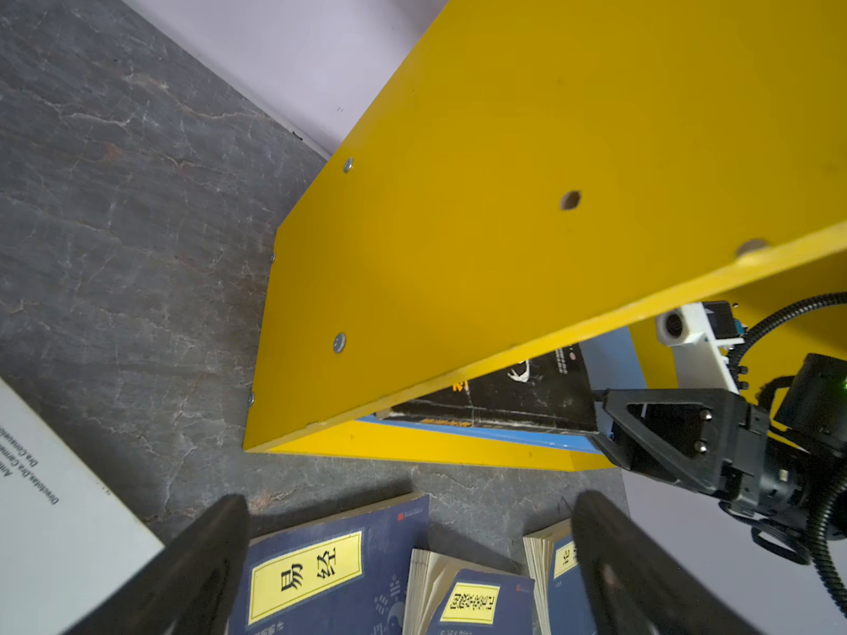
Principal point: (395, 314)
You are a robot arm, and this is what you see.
Relative to the point where the closed fingertips meet, find the position of the navy book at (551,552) along the camera axes x right, y up, z forward. Give the answer in cm.
(17.5, -21.4, 32.7)

hey, could you tell me where the yellow label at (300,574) is compared to the gripper's fingertips? i'd like x, y, z in cm, with the camera's axes being x right, y up, z forward.
(-7.4, -12.7, 16.5)

